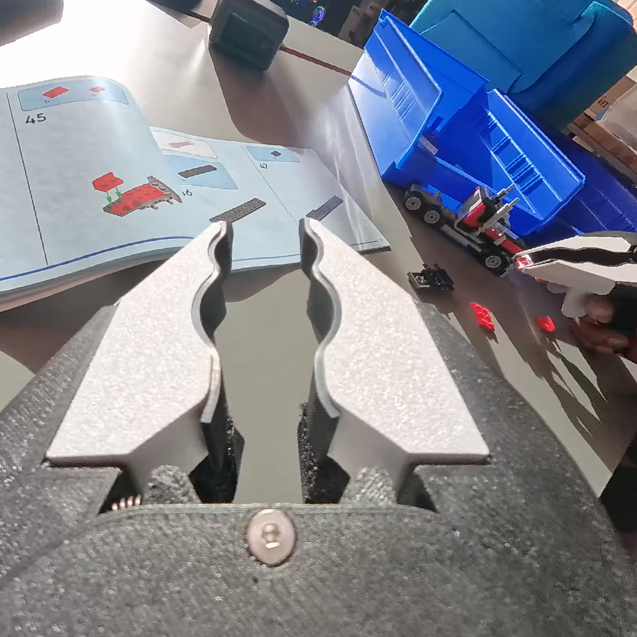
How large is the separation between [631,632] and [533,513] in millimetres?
13

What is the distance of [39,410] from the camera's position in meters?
0.067

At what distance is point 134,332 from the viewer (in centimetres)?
8.3

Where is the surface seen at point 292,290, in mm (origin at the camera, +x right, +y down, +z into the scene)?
(-19, -21, 249)

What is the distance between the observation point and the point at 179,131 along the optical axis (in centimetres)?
27.5

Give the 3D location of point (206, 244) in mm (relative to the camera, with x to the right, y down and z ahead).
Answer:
(-34, -23, 112)

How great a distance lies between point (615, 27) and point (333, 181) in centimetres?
58.1

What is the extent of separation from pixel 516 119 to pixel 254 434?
22.61 inches

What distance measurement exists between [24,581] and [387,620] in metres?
0.042

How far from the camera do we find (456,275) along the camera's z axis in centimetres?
39.6

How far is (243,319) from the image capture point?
21.4 centimetres

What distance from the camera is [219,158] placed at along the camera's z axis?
28.0cm

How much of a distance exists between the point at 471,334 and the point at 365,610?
12.52 inches

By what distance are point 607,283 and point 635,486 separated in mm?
156

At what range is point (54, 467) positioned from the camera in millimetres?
61

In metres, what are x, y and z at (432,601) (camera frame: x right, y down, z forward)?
(0.012, 0.031, 0.052)

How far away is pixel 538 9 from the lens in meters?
0.636

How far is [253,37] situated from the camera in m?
0.391
